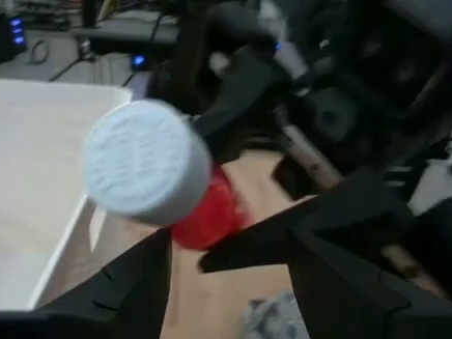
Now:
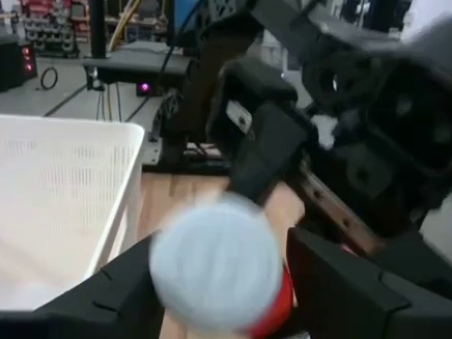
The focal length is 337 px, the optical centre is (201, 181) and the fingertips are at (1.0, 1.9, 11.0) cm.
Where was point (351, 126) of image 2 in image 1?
[326, 72]
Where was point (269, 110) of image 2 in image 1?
[242, 51]
